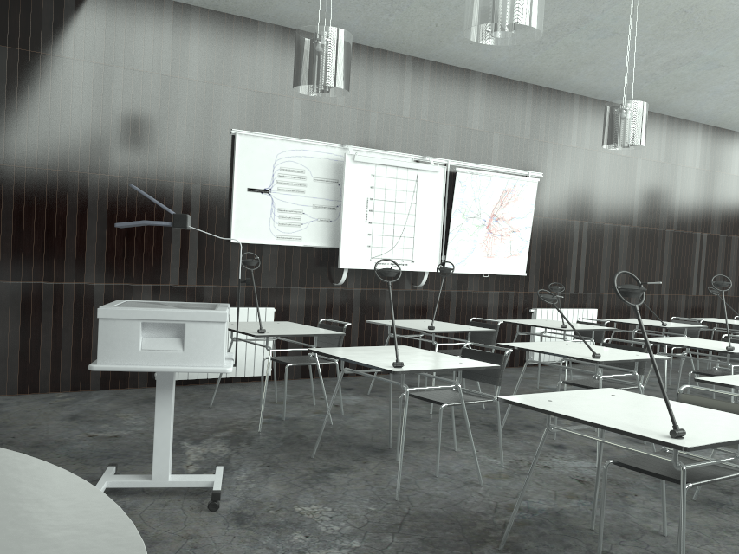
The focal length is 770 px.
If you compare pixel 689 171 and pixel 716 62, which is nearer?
pixel 716 62

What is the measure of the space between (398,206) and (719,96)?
4914 mm

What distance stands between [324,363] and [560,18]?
166 inches

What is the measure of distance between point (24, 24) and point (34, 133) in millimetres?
820

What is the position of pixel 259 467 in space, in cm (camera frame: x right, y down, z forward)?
(-61, 106, 429)

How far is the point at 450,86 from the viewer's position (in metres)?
8.13

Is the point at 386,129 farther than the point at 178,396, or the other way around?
the point at 386,129

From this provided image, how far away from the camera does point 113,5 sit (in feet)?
20.6

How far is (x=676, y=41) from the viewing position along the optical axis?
26.6 ft

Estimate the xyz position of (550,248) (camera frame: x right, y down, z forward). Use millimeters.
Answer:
(2134, -342, 9018)

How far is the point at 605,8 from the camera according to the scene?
7344 millimetres

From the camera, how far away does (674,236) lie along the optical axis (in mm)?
10281

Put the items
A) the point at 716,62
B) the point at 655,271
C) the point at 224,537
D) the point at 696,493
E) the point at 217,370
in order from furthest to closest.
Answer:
the point at 655,271, the point at 716,62, the point at 696,493, the point at 217,370, the point at 224,537

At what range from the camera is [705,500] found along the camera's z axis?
401cm

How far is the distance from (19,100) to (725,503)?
18.1ft

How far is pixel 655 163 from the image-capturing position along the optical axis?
999 centimetres

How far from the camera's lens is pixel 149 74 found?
6.42 meters

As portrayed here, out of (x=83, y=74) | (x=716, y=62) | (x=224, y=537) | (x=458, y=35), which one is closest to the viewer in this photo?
(x=224, y=537)

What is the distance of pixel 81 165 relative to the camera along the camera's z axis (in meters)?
6.14

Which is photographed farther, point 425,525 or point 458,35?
point 458,35

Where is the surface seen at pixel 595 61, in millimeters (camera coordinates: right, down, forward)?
(2468, -2358, 8370)

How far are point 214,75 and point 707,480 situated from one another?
208 inches

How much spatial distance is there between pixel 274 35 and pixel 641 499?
508 cm
